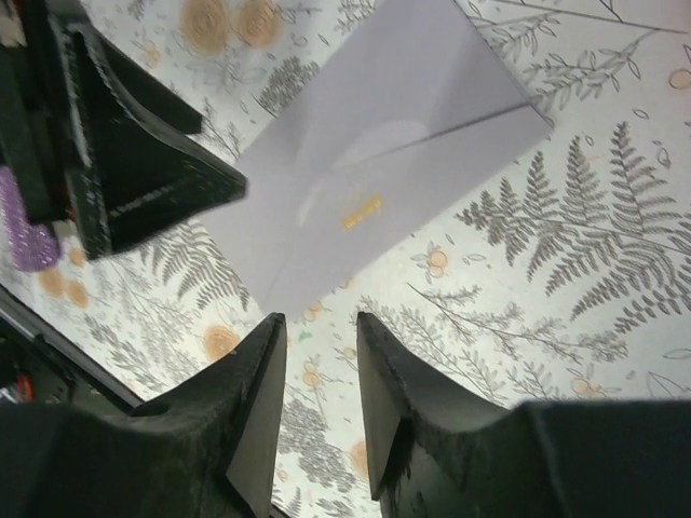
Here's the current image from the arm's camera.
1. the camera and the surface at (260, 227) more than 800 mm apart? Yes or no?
No.
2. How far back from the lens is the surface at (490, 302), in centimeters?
Its depth is about 27.4 cm.
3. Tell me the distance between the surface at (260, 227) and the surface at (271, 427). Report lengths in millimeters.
About 234 mm apart.
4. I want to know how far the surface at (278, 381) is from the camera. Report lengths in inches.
Estimated at 4.4 in.
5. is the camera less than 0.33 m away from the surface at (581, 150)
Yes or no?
Yes.
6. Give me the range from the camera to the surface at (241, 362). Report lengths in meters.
The depth is 0.098 m.
